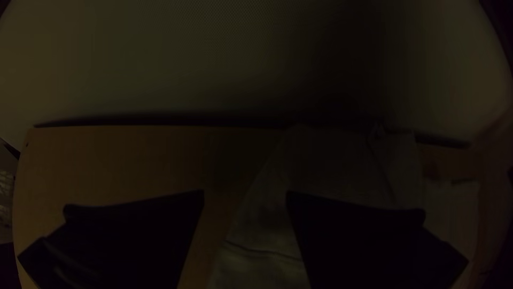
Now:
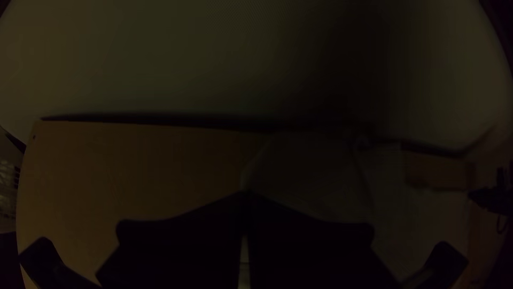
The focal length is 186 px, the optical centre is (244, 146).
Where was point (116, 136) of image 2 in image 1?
[101, 137]
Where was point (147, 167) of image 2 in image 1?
[132, 168]
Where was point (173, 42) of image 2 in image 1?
[149, 31]
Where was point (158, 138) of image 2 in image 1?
[142, 137]
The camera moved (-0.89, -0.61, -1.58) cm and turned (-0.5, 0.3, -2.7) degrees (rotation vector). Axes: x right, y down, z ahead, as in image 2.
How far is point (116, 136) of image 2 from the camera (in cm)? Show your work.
In image 1: (101, 137)
Lens distortion: too large to triangulate
Estimated depth ≈ 15.7 cm
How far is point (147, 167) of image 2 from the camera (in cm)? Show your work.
In image 1: (132, 168)
Lens distortion: too large to triangulate
Estimated depth ≈ 14.9 cm
